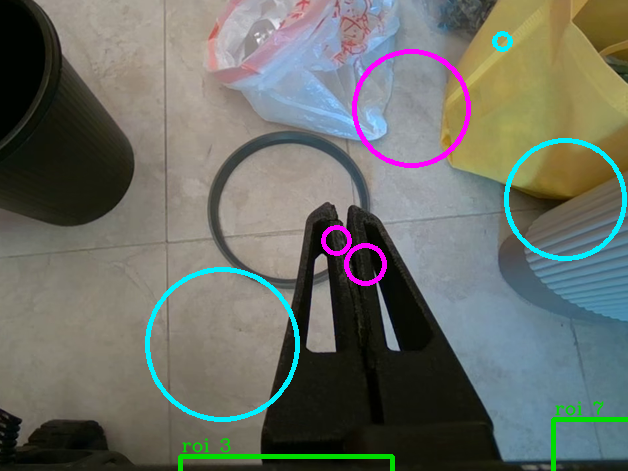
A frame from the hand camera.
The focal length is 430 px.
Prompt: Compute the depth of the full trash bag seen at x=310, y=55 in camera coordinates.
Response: About 0.576 m from the camera.

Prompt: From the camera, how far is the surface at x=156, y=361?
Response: About 0.631 m from the camera.

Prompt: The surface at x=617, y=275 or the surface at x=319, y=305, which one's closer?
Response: It looks like the surface at x=617, y=275 is nearer.

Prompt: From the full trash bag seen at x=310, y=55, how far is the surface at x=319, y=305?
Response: Roughly 0.358 m.

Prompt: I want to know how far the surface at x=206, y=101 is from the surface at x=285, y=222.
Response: About 0.251 m.

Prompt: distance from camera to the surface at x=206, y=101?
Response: 0.718 m or so.

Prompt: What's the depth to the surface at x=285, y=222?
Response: The camera is 0.682 m from the surface at x=285, y=222.

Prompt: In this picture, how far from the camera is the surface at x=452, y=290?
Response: It's about 0.654 m away.

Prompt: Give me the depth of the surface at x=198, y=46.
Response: The depth is 0.736 m.

